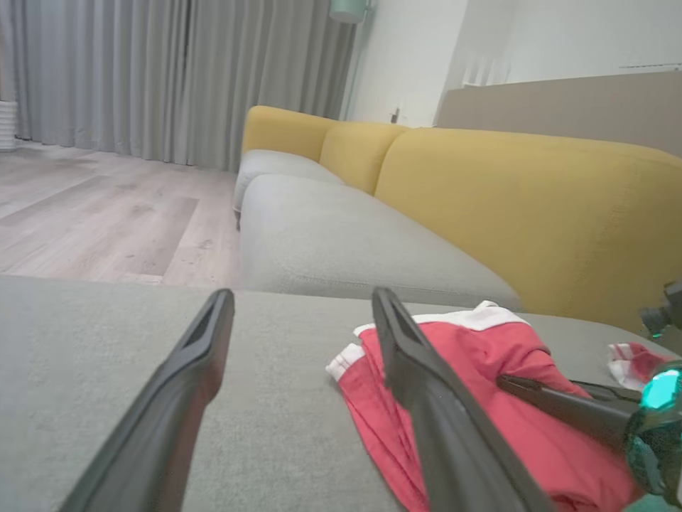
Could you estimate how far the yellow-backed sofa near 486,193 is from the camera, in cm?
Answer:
The yellow-backed sofa near 486,193 sits about 100.3 cm away.
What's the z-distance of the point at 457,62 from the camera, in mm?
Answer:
1826 mm or so.
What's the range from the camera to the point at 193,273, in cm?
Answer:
Roughly 121.4 cm.
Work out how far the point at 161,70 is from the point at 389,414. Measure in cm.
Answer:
I'd say 368.0 cm.
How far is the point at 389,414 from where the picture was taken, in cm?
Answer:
24.1 cm or so.
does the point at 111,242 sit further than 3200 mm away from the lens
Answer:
no
